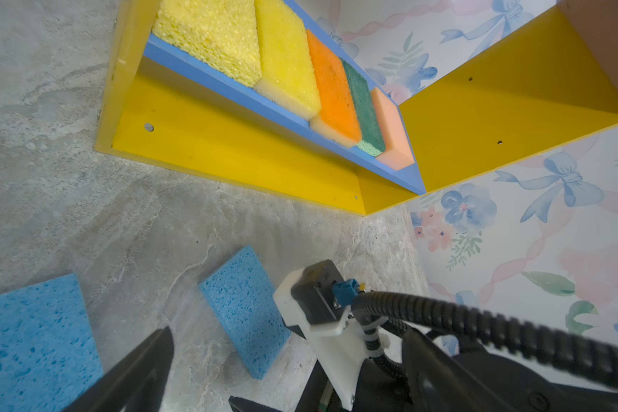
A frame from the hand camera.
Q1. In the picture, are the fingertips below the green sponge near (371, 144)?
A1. Yes.

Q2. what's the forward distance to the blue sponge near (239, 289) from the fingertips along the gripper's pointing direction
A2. 5.8 inches.

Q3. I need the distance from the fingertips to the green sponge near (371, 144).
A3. 10.6 inches.

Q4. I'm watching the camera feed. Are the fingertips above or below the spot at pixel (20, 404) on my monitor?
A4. Above.

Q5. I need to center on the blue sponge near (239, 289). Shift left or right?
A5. Left.

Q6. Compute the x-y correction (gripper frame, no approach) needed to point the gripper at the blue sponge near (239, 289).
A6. 2.1 inches to the left and 4.7 inches down.

